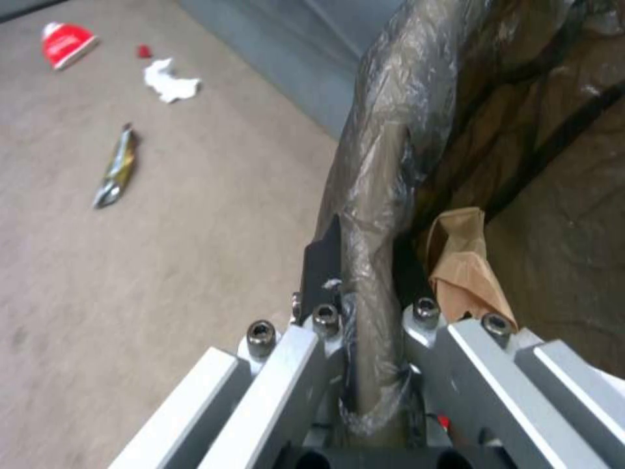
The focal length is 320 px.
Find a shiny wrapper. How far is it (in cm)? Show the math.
Location: (118, 167)
Edges: (105, 205), (135, 132)
Size in pixels = √((135 − 105)² + (205 − 132)²) = 79 px
True size ≈ 18.7 cm
Distance = focal length × true size / size in pixels = 320 × 18.7 / 79 = 75.7 cm
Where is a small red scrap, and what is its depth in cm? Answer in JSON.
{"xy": [144, 51], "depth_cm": 106.9}
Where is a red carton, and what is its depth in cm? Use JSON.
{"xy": [65, 42], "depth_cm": 104.5}
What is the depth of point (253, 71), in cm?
98.5
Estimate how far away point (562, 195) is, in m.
0.216
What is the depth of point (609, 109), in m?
0.187
